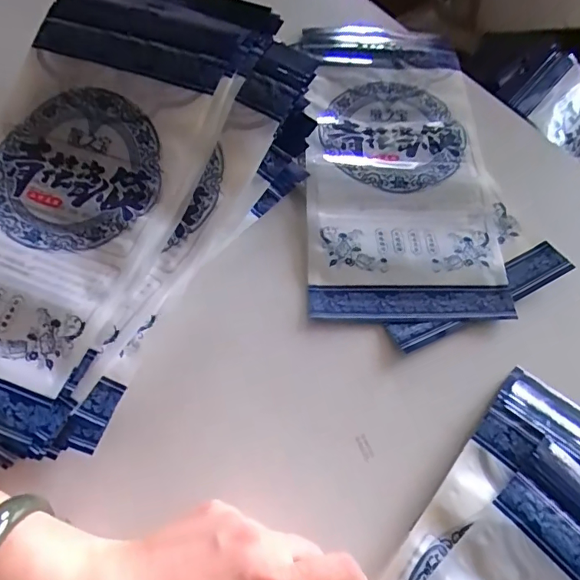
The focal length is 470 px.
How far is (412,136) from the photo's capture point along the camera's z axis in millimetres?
416

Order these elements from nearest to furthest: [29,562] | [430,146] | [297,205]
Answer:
1. [29,562]
2. [297,205]
3. [430,146]

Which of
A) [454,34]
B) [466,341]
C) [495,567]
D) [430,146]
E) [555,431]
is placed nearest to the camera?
[495,567]

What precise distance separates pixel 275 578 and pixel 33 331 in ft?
0.641

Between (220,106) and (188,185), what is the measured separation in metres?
0.059

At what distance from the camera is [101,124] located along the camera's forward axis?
32.7 cm

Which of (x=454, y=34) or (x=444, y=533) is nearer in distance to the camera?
(x=444, y=533)

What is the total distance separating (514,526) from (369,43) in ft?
1.434

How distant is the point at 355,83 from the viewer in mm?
445

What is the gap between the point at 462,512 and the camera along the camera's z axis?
0.906ft

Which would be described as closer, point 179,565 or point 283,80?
point 179,565

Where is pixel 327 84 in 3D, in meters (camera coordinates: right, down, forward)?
(0.033, -0.184, 0.430)

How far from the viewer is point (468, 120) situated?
0.422 m

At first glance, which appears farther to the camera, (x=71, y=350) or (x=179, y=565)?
(x=71, y=350)

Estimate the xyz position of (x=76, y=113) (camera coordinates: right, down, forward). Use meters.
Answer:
(-0.150, -0.124, 0.336)

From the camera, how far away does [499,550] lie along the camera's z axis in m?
0.266

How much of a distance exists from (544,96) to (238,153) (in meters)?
0.624

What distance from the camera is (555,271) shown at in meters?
0.357

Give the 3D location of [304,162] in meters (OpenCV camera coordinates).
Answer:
(0.012, -0.105, 0.392)

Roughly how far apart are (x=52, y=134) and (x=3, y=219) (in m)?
0.067

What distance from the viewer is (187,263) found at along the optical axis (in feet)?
1.043

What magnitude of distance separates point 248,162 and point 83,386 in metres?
0.179

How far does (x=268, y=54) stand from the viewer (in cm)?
35.0
